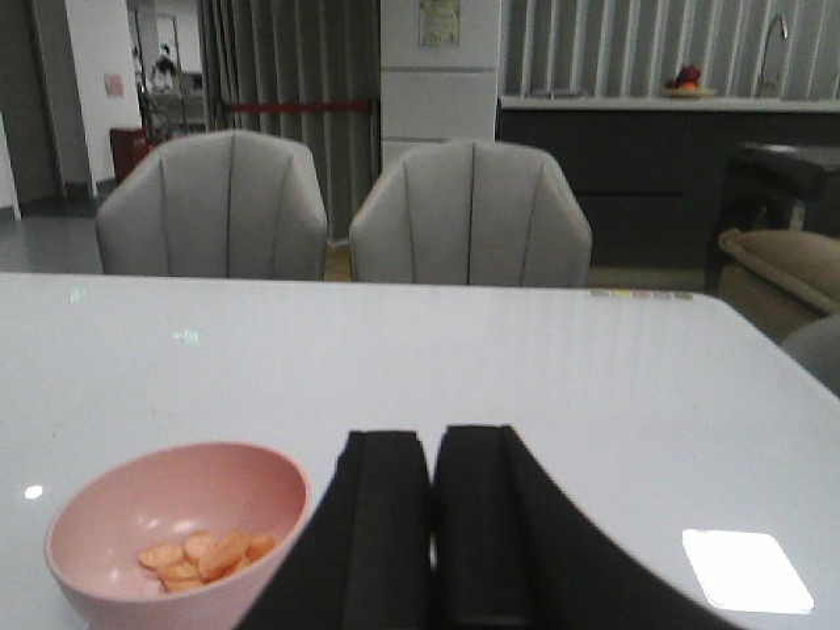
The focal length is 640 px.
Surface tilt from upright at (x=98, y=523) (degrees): 21
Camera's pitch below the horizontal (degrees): 20
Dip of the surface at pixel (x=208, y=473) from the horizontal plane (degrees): 66
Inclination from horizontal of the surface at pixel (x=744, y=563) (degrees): 1
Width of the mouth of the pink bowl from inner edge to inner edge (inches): 4.9
